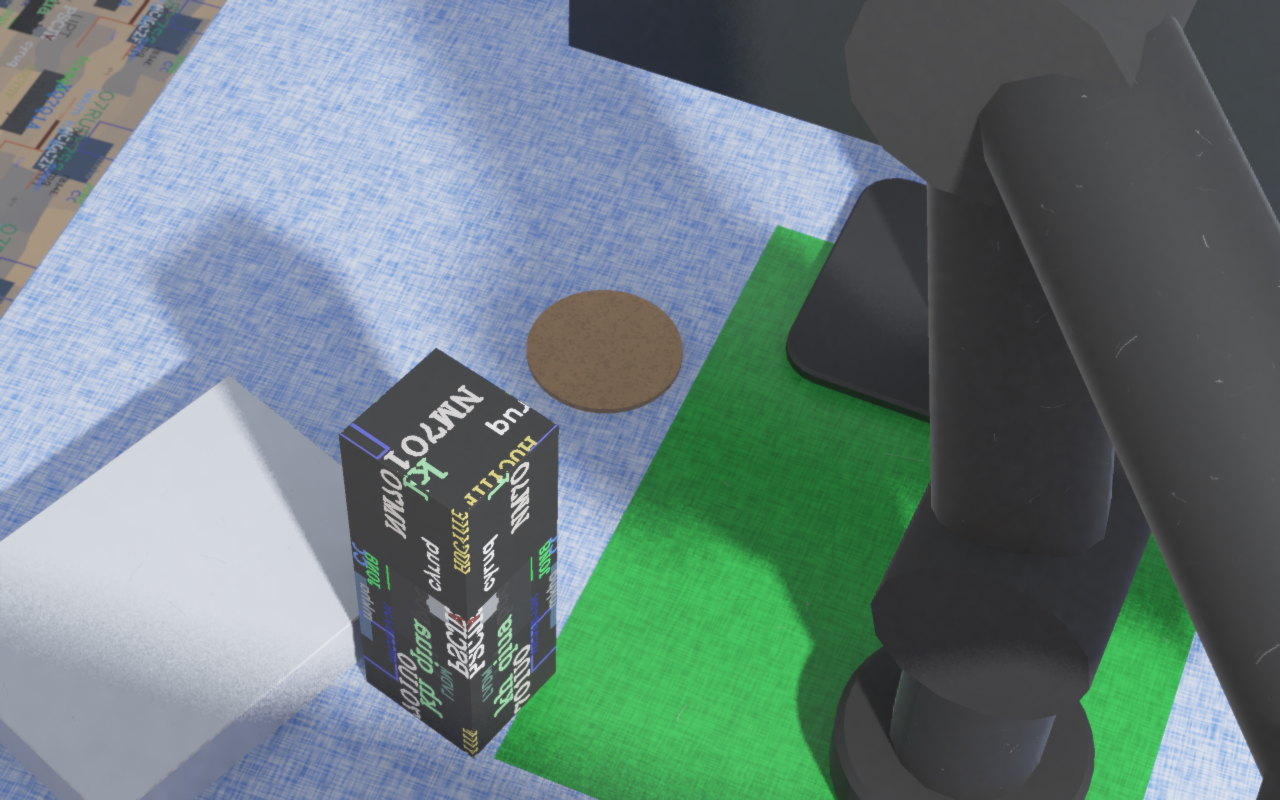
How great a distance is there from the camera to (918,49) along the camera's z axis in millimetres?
696

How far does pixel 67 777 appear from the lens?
40.33 inches

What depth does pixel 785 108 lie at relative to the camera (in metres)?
1.206

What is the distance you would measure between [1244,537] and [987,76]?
16.7cm

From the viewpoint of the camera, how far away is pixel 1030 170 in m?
0.685

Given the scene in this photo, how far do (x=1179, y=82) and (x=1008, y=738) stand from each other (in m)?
0.401

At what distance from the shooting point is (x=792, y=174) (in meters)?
1.343

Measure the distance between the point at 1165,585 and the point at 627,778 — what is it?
30.8 centimetres

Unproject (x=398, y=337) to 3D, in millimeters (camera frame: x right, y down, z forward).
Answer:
(-137, -35, 1250)

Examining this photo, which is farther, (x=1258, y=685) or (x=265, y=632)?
(x=265, y=632)

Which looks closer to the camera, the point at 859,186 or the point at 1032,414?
the point at 1032,414

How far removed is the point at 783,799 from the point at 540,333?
319 mm

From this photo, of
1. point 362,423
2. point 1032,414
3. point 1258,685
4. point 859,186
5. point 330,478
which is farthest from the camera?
point 859,186

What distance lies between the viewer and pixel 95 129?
2.380 meters

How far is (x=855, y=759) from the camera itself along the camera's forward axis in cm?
104.7

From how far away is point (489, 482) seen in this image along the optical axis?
0.934 meters

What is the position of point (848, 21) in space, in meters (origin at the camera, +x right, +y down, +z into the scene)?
(0.108, -0.197, 1.143)
